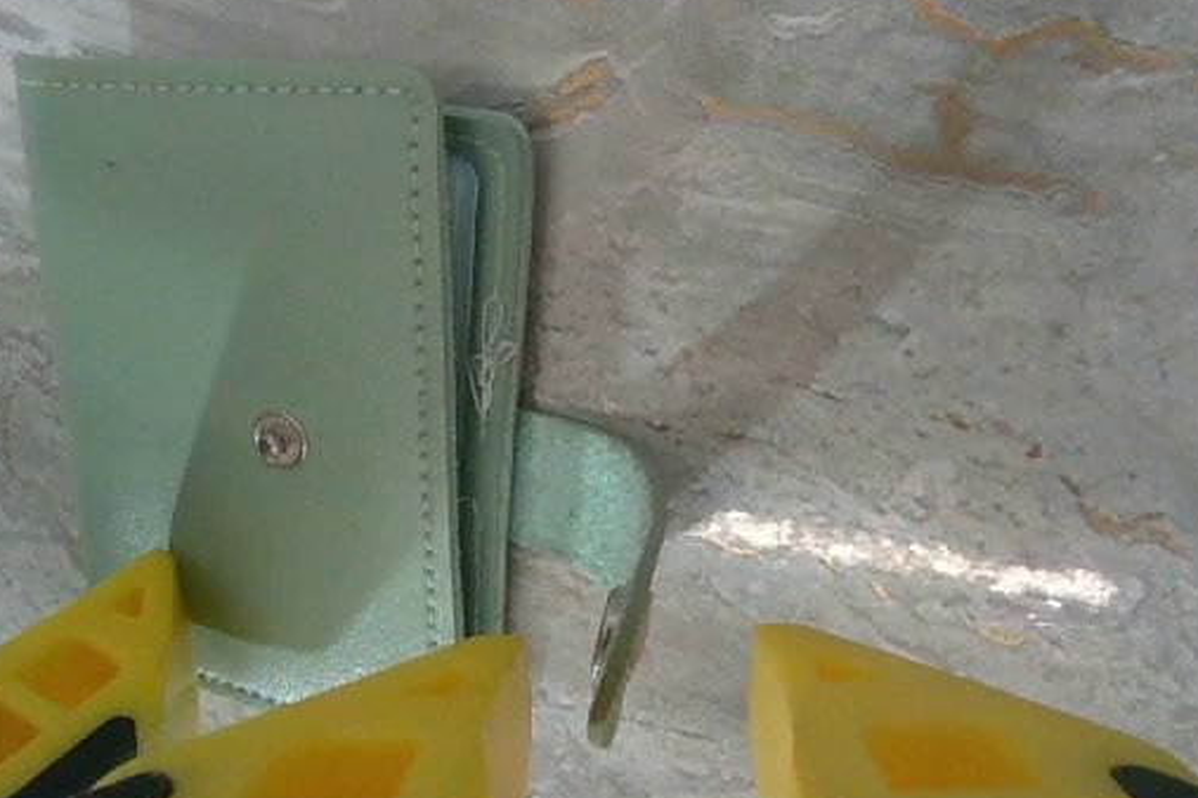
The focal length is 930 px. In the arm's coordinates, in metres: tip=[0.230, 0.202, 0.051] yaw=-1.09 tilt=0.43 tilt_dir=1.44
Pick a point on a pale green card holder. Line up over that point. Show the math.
Pale green card holder: at (272, 395)
Where the gripper would land: (734, 526)
Offset right in the picture ≈ -0.065 m
Offset up in the picture ≈ 0.017 m
Picture right, in the arm's axes = (cos(yaw), sin(yaw)) = (cos(-1.09), sin(-1.09)) = (0.462, -0.887)
Picture up, in the arm's axes = (-sin(yaw), cos(yaw)) = (0.887, 0.462)
Move = offset right × picture right + offset up × picture up = -0.065 × (0.462, -0.887) + 0.017 × (0.887, 0.462) = (-0.015, 0.066) m
Goal = tip + move = (0.230, 0.202) + (-0.015, 0.066) = (0.215, 0.268) m
Length of the move = √((-0.015)² + 0.066²) = 0.068 m
Lined up to begin with (within 0.02 m)? 0.068 ≥ 0.02, so no
